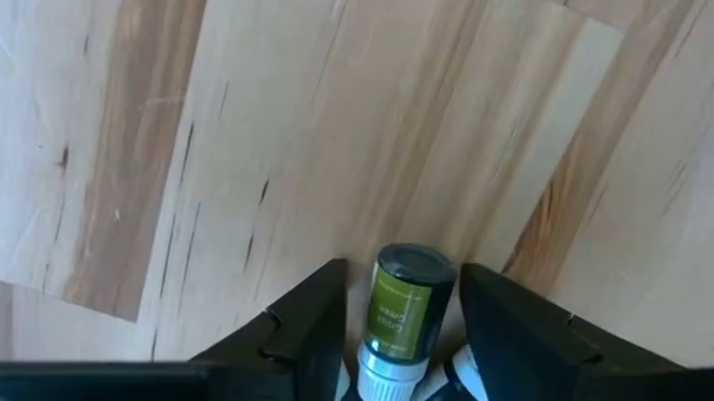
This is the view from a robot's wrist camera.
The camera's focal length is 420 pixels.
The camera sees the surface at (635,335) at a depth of 10.9 cm.
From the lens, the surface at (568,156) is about 9.6 cm away.
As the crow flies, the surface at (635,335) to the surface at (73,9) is 15.9 cm.
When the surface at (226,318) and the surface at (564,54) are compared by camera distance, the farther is the surface at (226,318).
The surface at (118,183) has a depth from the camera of 10.4 cm.
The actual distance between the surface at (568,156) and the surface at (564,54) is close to 2.3 cm.
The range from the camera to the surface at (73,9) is 9.3 cm.
